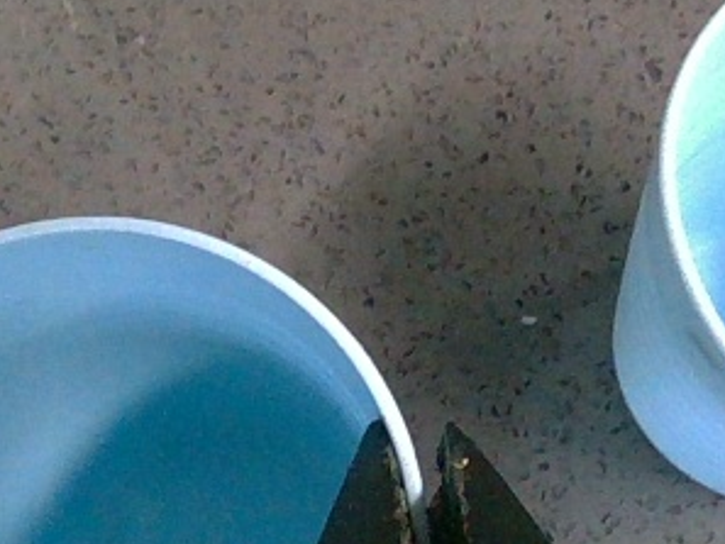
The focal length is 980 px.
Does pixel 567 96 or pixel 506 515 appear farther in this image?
pixel 567 96

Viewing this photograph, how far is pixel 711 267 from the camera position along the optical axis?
0.196 metres

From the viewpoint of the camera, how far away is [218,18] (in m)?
0.221

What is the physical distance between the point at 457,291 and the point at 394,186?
1.04 inches

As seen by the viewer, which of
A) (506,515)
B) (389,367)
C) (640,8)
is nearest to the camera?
(506,515)

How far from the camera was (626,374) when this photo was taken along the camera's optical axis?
17.7 centimetres

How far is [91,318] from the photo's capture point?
0.398ft

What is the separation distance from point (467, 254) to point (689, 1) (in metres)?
0.078

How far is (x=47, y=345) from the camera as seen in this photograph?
0.410ft

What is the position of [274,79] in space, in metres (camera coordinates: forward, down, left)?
(0.215, -0.043, 0.020)

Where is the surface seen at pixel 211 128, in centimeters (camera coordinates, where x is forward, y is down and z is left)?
(21.2, -3.2, 3.3)

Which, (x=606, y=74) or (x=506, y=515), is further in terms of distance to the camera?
(x=606, y=74)

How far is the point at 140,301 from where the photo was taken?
4.64 inches

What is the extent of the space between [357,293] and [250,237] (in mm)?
26

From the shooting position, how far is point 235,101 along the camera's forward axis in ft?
0.702

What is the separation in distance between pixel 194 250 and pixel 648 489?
0.396 ft

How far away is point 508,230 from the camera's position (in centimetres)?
20.2

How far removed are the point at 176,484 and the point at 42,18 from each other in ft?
0.387

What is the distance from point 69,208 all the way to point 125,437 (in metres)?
0.068

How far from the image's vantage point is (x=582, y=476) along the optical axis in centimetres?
18.7

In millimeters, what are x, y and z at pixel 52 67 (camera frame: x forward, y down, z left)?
(219, -47, 72)

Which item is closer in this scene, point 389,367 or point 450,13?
point 389,367

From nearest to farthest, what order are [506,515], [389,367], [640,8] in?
[506,515], [389,367], [640,8]
